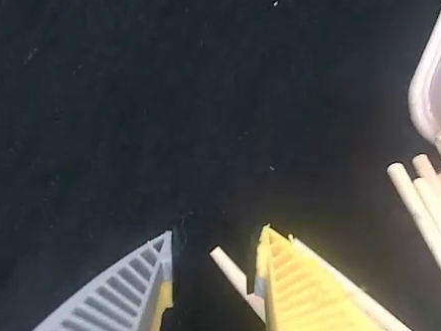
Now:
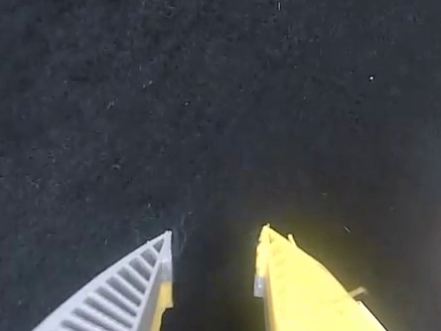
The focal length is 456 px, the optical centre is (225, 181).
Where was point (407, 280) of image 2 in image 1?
[343, 207]
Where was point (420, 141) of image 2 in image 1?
[339, 59]
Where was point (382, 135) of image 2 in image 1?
[295, 60]
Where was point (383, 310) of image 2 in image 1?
[320, 242]
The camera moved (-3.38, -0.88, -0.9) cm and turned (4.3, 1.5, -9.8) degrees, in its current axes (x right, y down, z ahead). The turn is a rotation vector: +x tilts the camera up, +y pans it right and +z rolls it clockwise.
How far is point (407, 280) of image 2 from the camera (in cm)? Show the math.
Same point in image 1: (343, 207)
Lens distortion: small
With the camera's turn undone = (343, 207) rotated by (-4.3, -1.5, 9.8) degrees = (322, 260)
Disparity in x = 322 - 407 = -85 px
Pixels from centre = 322 - 225 = 97 px
Depth = (focal length * move right - pixels from centre * move ahead) / disparity = (456 * (-3.38) - 97 * (-0.9)) / (-85) = (-1541.28 - (-87.3)) / (-85) = -1453.98 / (-85) = 17.1 cm
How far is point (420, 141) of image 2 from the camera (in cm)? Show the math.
Same point in image 1: (339, 59)
Lens distortion: small
With the camera's turn undone = (339, 59) rotated by (-4.3, -1.5, 9.8) degrees = (341, 115)
Disparity in x = 341 - 420 = -79 px
Pixels from centre = 341 - 225 = 116 px
Depth = (focal length * move right - pixels from centre * move ahead) / disparity = (456 * (-3.38) - 116 * (-0.9)) / (-79) = (-1541.28 - (-104.4)) / (-79) = -1436.88 / (-79) = 18.2 cm
